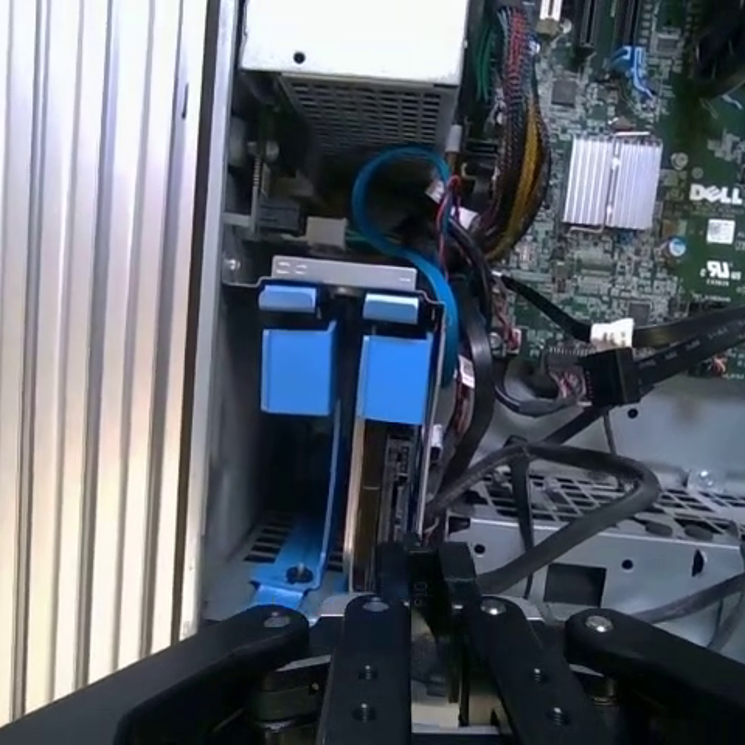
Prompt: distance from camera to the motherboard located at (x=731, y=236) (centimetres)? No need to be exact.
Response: 31

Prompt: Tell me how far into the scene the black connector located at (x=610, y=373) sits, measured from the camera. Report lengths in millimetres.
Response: 149

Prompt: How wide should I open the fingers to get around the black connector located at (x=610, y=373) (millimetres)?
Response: 12

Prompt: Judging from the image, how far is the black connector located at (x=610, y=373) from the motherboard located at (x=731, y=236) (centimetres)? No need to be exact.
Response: 21

